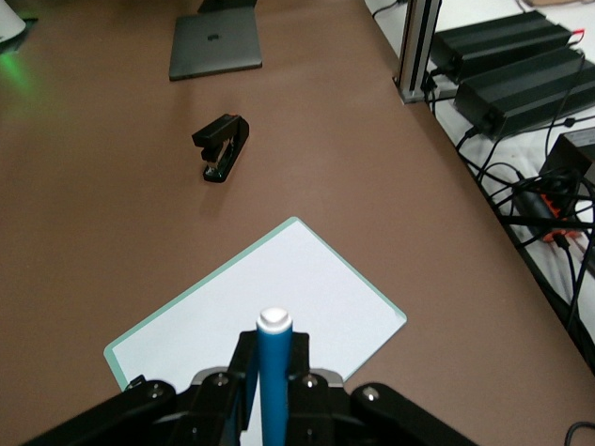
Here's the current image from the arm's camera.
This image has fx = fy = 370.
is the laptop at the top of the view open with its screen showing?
no, its screen isn't showing

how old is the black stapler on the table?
can't tell from the photo

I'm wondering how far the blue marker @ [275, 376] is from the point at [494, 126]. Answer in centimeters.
61.8

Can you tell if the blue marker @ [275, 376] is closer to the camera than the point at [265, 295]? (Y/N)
Y.

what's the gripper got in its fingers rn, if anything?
It's holding a blue marker with a whitish end upright between its fingers.

